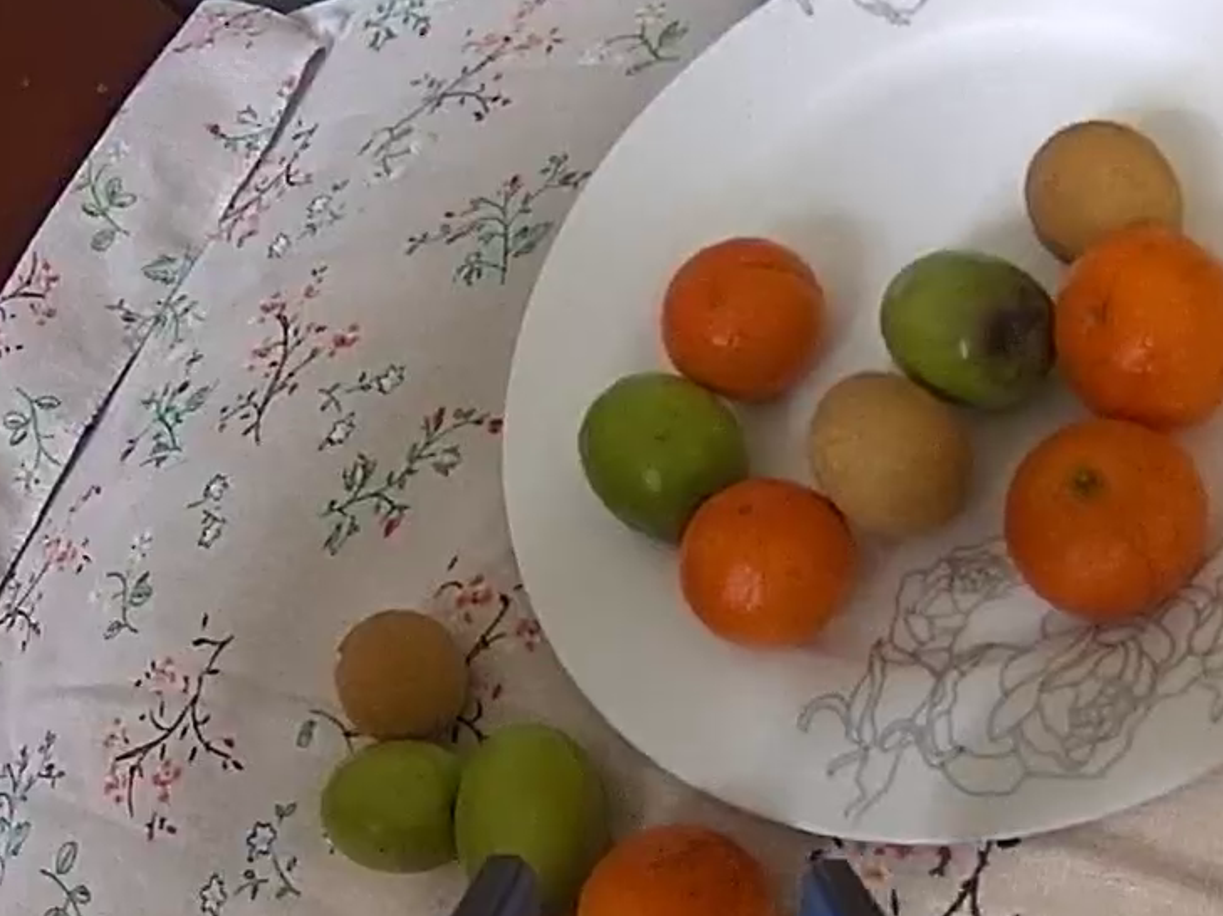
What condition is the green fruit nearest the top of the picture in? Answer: Bruised, with a dark patch
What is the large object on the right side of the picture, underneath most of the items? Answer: It is a white plate with a gray flower design.
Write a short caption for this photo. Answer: Assorted fruit on a floral tablecloth
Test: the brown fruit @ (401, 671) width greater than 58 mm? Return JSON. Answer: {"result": false}
